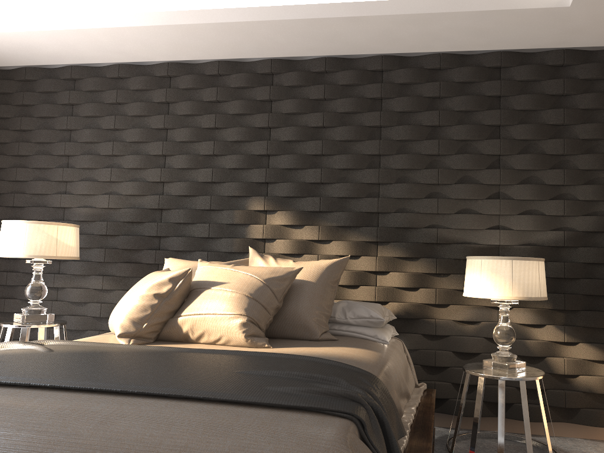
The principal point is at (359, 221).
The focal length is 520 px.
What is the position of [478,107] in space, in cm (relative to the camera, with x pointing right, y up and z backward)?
(80, 76, -346)

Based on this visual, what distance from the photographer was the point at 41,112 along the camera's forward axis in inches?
157

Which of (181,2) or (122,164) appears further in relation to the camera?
(122,164)

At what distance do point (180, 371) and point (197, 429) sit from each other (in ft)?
1.47

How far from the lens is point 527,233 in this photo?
132 inches

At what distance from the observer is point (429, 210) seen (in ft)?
11.3

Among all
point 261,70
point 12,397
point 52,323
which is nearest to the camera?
point 12,397

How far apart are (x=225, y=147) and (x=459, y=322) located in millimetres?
2037

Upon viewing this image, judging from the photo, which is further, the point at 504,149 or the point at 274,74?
the point at 274,74

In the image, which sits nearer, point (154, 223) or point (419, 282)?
point (419, 282)

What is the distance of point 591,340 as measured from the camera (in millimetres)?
3243

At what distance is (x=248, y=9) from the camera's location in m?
3.19

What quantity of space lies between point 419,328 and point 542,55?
6.51 feet

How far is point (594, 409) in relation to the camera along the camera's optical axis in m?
3.19

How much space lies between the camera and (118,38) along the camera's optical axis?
3.49 m

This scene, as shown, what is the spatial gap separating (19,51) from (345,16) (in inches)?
98.0

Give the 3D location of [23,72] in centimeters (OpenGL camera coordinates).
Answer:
(-261, 116, -405)

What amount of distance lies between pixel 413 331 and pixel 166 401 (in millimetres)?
2063

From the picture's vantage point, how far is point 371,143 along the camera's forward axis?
3.56 meters

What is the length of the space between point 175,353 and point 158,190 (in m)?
1.96

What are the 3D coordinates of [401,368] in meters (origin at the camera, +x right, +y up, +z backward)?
(0.23, -0.79, -2.78)

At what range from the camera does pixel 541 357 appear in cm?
327

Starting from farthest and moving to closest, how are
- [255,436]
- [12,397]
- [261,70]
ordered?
1. [261,70]
2. [12,397]
3. [255,436]
